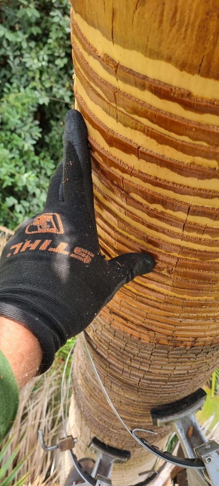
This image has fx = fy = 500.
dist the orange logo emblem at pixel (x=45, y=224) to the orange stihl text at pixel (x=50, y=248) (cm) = 2.9
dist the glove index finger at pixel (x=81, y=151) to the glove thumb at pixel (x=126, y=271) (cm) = 10.7
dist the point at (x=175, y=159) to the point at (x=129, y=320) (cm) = 22.1
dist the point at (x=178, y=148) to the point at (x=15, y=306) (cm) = 16.7
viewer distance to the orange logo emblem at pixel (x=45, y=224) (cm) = 43.2
